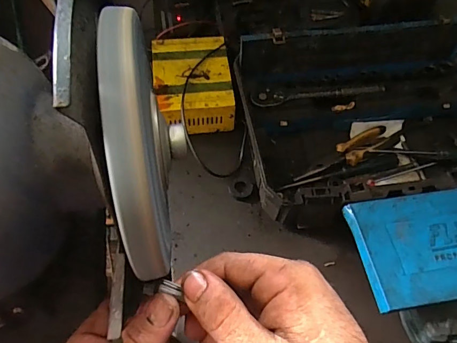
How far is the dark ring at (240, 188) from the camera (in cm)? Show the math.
Edge pixels: (228, 188), (253, 188)
True span ≈ 4.2 cm
Span in pixels = 253 − 228 = 25 px
Focal length ≈ 390 px
Distance from the camera = focal length × true span / span in pixels = 390 × 4.2 / 25 = 65.5 cm
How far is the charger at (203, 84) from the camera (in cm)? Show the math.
Edge pixels: (193, 37), (193, 134)
True span ≈ 17.6 cm
Span in pixels = 134 − 37 = 97 px
Distance from the camera = focal length × true span / span in pixels = 390 × 17.6 / 97 = 70.8 cm
